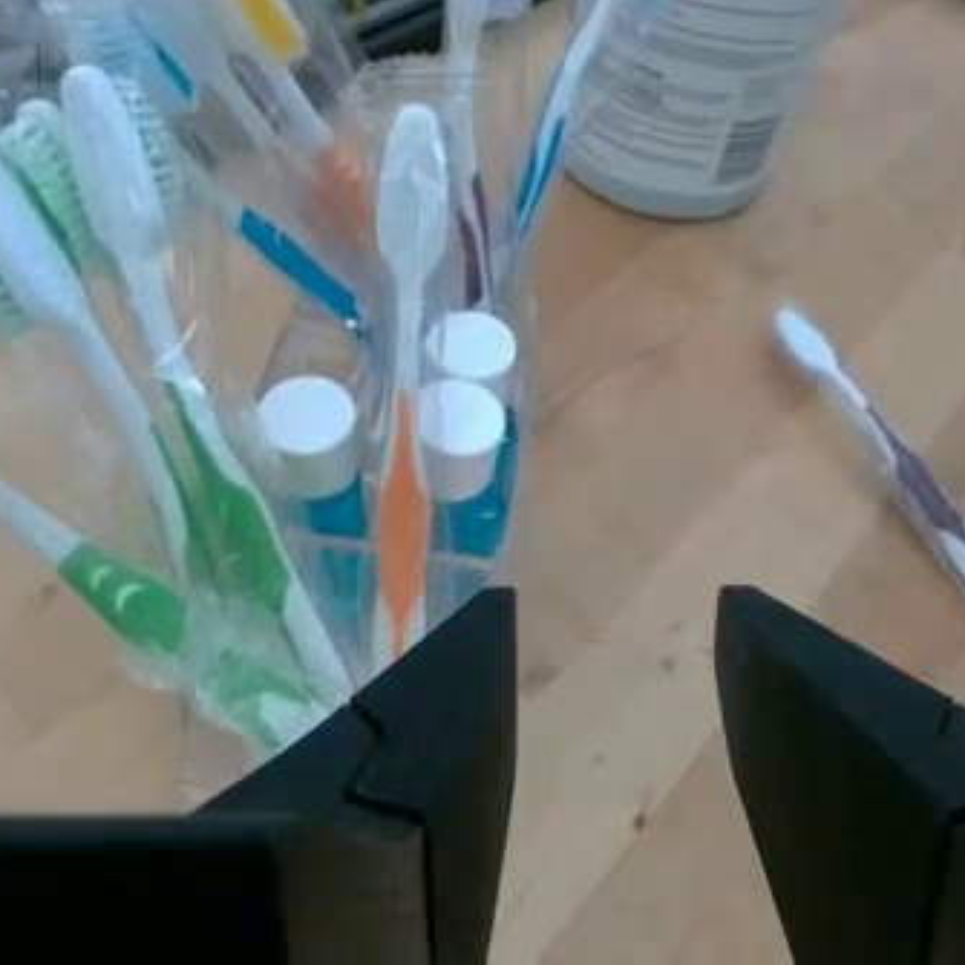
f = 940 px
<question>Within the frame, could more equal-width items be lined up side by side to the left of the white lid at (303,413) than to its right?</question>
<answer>no</answer>
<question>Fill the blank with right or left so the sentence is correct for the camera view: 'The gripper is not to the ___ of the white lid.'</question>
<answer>left</answer>
